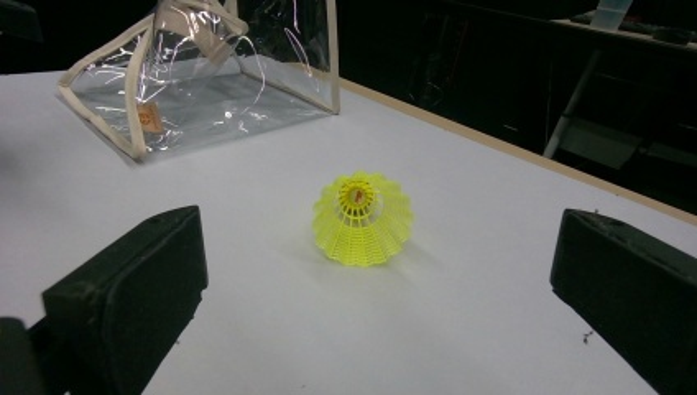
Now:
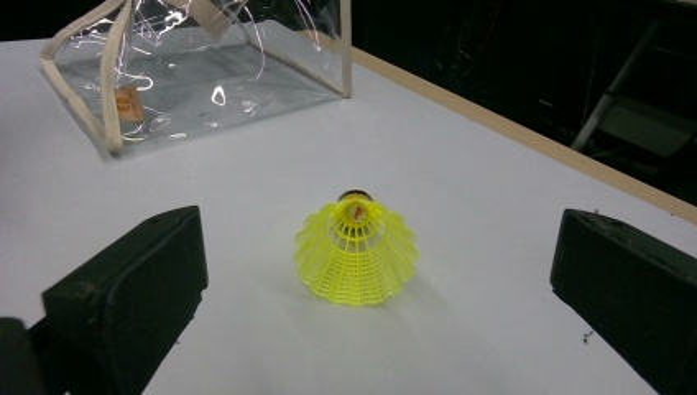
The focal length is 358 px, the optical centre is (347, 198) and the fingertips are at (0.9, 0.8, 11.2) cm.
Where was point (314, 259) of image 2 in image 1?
[326, 230]
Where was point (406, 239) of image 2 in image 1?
[403, 207]
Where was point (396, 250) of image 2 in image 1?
[394, 219]
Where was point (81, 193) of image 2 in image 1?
[114, 191]
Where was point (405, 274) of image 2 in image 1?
[403, 236]
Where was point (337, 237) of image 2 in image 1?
[343, 216]
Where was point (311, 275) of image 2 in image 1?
[325, 243]
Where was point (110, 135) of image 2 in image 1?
[136, 143]
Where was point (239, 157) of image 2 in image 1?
[248, 161]
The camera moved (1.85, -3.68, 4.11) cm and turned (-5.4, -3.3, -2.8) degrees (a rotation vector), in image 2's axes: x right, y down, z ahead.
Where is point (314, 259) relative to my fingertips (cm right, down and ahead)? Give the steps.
In image 1: (326, 230)
Lens distortion: small
Corrected for the turn = (326, 230) rotated by (5.4, 3.3, 2.8) degrees = (346, 196)
Disparity in y = 196 − 259 = -63 px
Pixels from centre = 196 − 198 = -2 px
Depth = (focal length × move down − pixels from centre × move ahead) ÷ disparity = (358 × (-3.68) − (-2) × 4.11) ÷ (-63) = (-1317.44 − (-8.22)) ÷ (-63) = -1309.22 ÷ (-63) = 20.8 cm
Right of the camera = (x − centre x) × depth ÷ focal length = (314 − 347) × 20.8 ÷ 358 = -1.9 cm
Down from the camera = (y − centre y) × depth ÷ focal length = (259 − 198) × 20.8 ÷ 358 = 3.5 cm
Offset = (right, down, depth) − fingertips = (-1.9, 3.5, 20.8) − (0.9, 0.8, 11.2) = (-2.8, 2.7, 9.6) cm
Between the fingers? no
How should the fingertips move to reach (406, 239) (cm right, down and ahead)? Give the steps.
In image 1: (403, 207)
Lens distortion: small
Corrected for the turn = (403, 207) rotated by (5.4, 3.3, 2.8) degrees = (425, 176)
Disparity in y = 176 − 239 = -63 px
Pixels from centre = 176 − 198 = -22 px
Depth = (focal length × move down − pixels from centre × move ahead) ÷ disparity = (358 × (-3.68) − (-22) × 4.11) ÷ (-63) = (-1317.44 − (-90.42)) ÷ (-63) = -1227.02 ÷ (-63) = 19.5 cm
Right of the camera = (x − centre x) × depth ÷ focal length = (406 − 347) × 19.5 ÷ 358 = 3.2 cm
Down from the camera = (y − centre y) × depth ÷ focal length = (239 − 198) × 19.5 ÷ 358 = 2.2 cm
Offset = (right, down, depth) − fingertips = (3.2, 2.2, 19.5) − (0.9, 0.8, 11.2) = (2.3, 1.4, 8.3) cm
Between the fingers? no
